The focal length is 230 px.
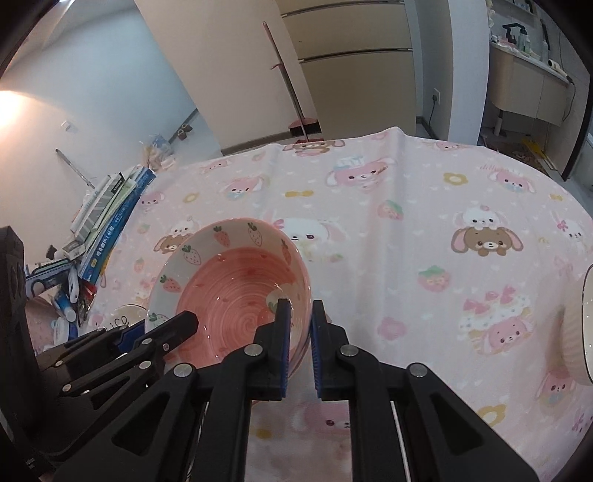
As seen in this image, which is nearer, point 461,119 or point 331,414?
point 331,414

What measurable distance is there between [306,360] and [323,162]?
0.245m

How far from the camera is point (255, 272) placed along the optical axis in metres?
0.169

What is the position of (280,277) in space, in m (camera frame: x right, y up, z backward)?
(-0.011, -0.021, -0.160)

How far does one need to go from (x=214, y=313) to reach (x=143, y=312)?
90 millimetres

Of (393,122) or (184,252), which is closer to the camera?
(184,252)

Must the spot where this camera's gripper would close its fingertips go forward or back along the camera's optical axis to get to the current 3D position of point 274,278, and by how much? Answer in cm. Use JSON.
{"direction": "forward", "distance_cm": 3.5}

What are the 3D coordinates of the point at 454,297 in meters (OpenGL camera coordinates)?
(0.140, -0.044, -0.161)

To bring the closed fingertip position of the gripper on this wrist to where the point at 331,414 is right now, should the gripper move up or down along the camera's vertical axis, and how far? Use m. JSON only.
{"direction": "down", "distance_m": 0.095}

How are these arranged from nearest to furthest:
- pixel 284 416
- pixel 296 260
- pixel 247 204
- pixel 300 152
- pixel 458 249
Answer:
pixel 296 260 → pixel 284 416 → pixel 458 249 → pixel 247 204 → pixel 300 152

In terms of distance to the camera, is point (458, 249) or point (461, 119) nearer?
point (458, 249)

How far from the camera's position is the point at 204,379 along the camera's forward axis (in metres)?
0.067

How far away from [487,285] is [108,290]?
53.2 cm

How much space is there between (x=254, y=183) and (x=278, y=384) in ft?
0.916

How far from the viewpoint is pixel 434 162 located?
244 millimetres

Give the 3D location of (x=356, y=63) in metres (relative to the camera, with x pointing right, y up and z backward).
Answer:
(0.267, 0.797, -0.723)

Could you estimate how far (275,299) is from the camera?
0.166 metres

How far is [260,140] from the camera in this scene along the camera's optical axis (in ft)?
5.388

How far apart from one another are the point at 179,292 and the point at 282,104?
154.8 centimetres

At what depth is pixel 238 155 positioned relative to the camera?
0.372m

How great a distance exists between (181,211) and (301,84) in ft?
3.763

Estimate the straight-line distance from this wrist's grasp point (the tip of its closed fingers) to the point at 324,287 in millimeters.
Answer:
79

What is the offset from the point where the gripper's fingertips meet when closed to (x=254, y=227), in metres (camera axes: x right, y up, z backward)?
(-0.028, 0.050, -0.018)

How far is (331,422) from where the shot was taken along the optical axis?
139 millimetres

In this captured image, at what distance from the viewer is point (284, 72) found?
0.978 metres

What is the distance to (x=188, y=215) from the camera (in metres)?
0.323

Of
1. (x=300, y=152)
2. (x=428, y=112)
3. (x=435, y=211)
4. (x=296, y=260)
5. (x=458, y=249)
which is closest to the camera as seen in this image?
(x=296, y=260)
